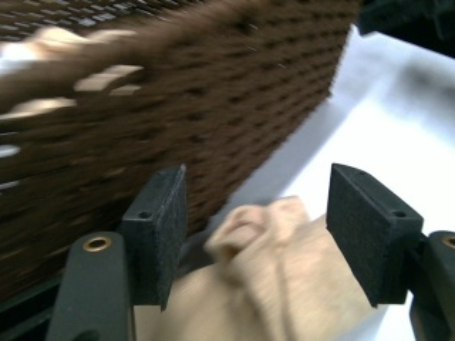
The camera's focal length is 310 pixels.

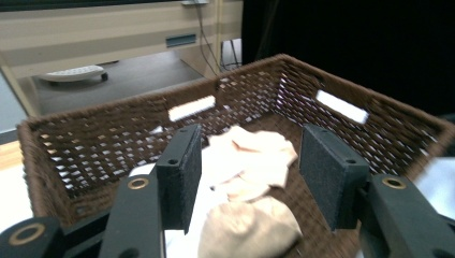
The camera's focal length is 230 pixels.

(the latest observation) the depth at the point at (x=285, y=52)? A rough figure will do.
approximately 1632 millimetres

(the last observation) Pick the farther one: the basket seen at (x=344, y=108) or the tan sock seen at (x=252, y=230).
the basket

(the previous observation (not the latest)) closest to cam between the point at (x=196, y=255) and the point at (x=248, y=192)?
the point at (x=196, y=255)

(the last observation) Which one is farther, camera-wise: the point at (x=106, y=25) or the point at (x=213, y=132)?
the point at (x=106, y=25)

